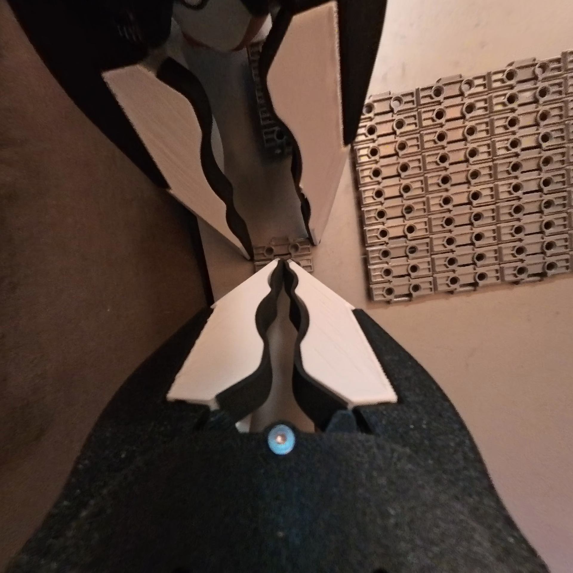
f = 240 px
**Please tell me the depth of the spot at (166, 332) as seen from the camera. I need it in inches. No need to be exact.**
6 in

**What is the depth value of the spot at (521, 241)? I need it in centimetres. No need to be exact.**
14 cm

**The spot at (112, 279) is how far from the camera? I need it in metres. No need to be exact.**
0.14 m

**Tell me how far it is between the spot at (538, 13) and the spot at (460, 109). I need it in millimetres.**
66 mm

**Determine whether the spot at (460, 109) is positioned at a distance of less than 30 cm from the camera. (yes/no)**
yes

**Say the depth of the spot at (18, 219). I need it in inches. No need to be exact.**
4 in

